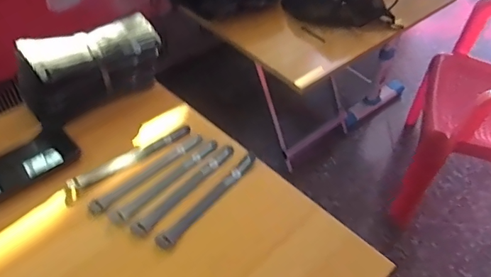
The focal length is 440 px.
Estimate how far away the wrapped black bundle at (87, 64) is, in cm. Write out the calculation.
Endpoints: (18, 77), (161, 45)
Actual size ≈ 24.1 cm
Size in the image = √((161 - 18)² + (77 - 45)²) = 147 px
Depth = focal length · actual size / size in the image = 440 · 24.1 / 147 = 72.1 cm
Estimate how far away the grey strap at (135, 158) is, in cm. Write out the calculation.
Endpoints: (65, 199), (188, 125)
Actual size ≈ 21.4 cm
Size in the image = √((188 - 65)² + (199 - 125)²) = 144 px
Depth = focal length · actual size / size in the image = 440 · 21.4 / 144 = 65.4 cm
